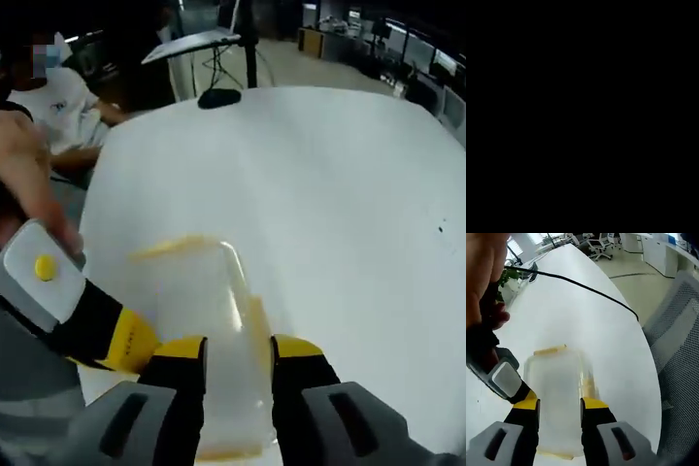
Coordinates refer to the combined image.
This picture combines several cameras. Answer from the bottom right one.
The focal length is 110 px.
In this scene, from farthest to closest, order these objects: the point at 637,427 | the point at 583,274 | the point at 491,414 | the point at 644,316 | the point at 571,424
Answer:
the point at 644,316, the point at 583,274, the point at 491,414, the point at 571,424, the point at 637,427

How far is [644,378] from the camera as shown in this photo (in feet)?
0.603

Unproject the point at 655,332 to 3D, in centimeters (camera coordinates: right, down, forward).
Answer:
(16.7, -3.6, 20.2)

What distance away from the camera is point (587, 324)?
0.903 feet

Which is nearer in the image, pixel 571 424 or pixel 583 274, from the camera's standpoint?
pixel 571 424

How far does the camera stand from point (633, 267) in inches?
63.45

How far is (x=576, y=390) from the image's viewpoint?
0.211m

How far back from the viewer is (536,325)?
0.330 meters

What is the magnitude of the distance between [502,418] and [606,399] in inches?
12.21

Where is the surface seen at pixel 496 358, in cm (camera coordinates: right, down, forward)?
(-7.1, 0.7, 6.9)

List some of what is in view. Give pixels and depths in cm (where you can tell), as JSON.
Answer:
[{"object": "yellow latch", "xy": [550, 350], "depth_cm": 27.2}, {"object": "clear plastic food container", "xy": [557, 394]}]

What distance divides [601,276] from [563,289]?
16.6 cm

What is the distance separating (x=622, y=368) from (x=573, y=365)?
10.4cm

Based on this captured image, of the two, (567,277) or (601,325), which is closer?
(601,325)

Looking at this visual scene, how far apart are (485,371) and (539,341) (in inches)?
9.72

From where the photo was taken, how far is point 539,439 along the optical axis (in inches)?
6.77

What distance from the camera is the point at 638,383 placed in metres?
0.184

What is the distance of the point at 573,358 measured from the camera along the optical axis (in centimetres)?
24.6
